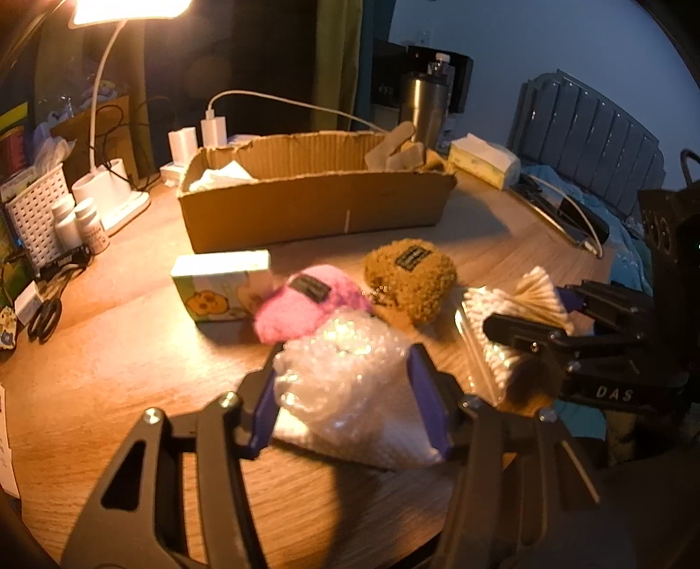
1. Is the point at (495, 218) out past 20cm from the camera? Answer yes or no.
Yes.
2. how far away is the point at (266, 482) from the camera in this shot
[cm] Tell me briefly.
I'd say 10.5cm.
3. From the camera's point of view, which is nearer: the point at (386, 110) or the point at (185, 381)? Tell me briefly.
The point at (185, 381) sits closer.
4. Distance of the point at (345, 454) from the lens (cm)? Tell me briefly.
About 11.0cm.
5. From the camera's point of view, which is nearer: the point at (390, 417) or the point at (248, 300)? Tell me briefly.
the point at (390, 417)
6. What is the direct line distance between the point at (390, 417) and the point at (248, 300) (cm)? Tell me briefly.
roughly 10.8cm
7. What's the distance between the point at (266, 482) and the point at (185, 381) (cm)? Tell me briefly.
Approximately 8.0cm.
